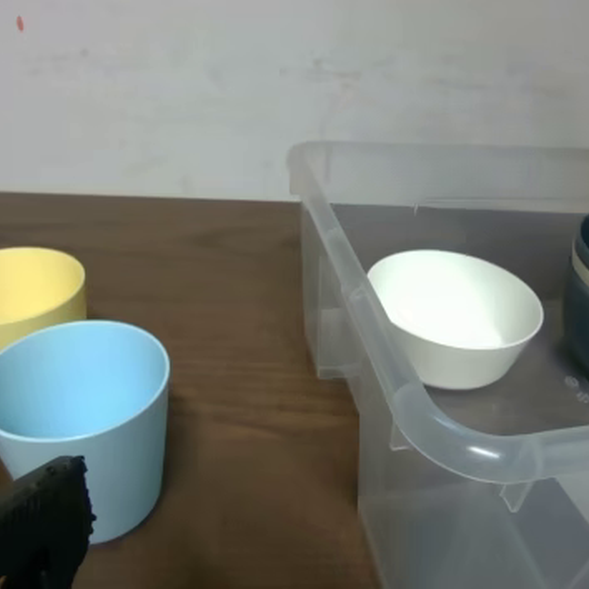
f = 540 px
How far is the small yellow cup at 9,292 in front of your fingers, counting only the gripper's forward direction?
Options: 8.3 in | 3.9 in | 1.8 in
8.3 in

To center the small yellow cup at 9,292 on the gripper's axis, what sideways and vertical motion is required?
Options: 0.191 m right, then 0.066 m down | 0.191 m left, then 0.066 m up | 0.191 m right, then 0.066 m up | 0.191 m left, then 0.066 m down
0.191 m left, then 0.066 m down

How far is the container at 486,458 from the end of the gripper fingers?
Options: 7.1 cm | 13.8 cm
7.1 cm

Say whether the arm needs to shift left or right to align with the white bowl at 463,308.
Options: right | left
right

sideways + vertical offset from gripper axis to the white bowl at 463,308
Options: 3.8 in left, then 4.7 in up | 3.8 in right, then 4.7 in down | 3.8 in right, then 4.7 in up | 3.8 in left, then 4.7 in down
3.8 in right, then 4.7 in down

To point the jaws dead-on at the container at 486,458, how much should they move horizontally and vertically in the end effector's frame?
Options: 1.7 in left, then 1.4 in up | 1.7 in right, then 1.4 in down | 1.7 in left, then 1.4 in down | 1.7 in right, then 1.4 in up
1.7 in right, then 1.4 in down

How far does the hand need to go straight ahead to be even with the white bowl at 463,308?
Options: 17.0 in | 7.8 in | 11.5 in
11.5 in

